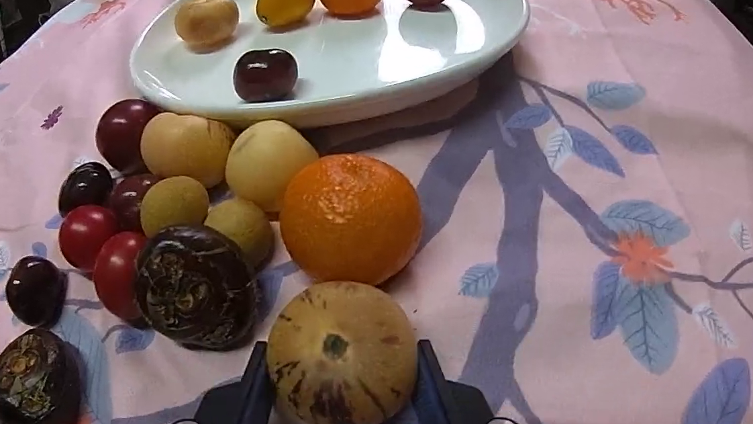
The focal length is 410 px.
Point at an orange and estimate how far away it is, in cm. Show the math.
Location: (349, 214)
Edge pixels: (280, 213), (422, 224)
Span in pixels = √((422 − 280)² + (224 − 213)²) = 142 px
Physical span ≈ 4.6 cm
Depth = focal length × physical span / span in pixels = 410 × 4.6 / 142 = 13.3 cm
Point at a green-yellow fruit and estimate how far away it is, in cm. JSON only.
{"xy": [181, 199], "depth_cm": 14.1}
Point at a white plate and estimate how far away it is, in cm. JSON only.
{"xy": [393, 59], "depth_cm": 21.9}
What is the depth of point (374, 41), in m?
0.23
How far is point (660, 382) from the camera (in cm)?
10.2
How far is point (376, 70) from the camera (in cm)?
21.4
